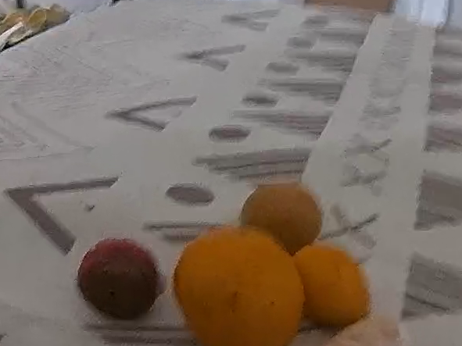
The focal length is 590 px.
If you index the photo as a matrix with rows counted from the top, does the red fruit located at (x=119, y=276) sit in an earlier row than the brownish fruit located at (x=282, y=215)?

no

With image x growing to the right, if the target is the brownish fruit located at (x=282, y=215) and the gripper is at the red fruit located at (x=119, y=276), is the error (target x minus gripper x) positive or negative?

positive

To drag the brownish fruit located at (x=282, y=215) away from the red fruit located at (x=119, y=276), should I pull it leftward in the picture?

no

